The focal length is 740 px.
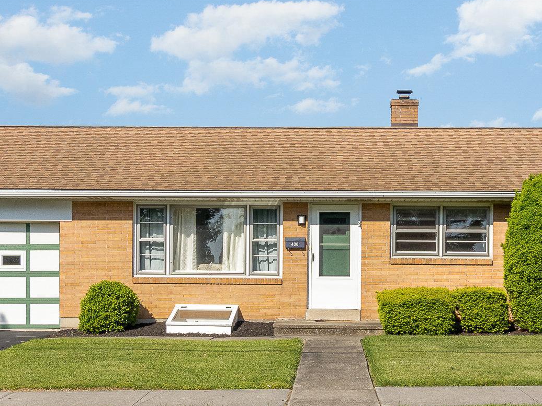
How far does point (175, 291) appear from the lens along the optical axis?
15.6m

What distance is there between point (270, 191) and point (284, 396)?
6.96 m

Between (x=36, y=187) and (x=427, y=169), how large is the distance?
27.3ft

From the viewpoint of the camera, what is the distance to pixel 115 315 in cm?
1446

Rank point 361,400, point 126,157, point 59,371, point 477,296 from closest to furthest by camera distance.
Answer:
point 361,400, point 59,371, point 477,296, point 126,157

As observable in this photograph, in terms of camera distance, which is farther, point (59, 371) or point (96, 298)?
point (96, 298)

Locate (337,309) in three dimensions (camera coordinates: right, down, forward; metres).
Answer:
(1.41, 2.25, 15.36)

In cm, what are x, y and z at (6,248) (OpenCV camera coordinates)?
(-562, 97, 1590)

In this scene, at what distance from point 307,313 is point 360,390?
6.29m

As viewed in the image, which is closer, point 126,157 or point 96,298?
point 96,298

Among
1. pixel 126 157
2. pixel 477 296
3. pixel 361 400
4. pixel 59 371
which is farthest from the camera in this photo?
pixel 126 157

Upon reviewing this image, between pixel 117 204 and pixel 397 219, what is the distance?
5.93 m

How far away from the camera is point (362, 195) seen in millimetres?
14881

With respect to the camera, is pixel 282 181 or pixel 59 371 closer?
pixel 59 371

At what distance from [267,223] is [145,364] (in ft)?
18.1

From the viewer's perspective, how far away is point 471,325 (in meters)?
14.0

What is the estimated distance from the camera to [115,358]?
37.4ft

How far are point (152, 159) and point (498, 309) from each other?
8.32 m

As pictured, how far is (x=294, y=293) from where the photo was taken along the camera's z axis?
1539cm

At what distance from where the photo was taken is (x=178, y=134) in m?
18.8

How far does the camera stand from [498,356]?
11.2 m

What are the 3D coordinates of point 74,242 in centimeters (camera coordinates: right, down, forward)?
(-414, 83, 1574)

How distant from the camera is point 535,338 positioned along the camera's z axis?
43.2ft
